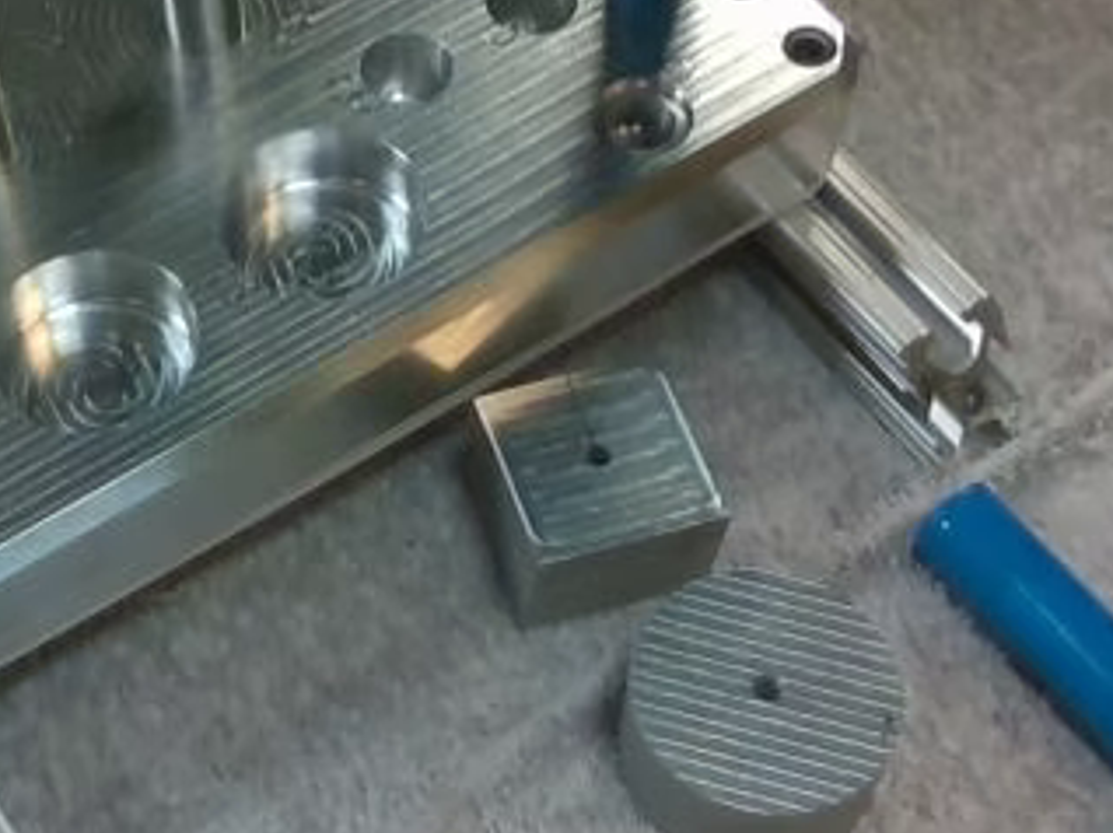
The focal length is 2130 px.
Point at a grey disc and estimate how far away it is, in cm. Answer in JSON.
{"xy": [761, 712], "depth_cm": 38.6}
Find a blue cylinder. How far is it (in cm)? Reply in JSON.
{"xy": [1104, 680], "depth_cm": 40.0}
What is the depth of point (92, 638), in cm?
43.2
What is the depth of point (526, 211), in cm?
40.8
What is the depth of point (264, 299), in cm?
40.3
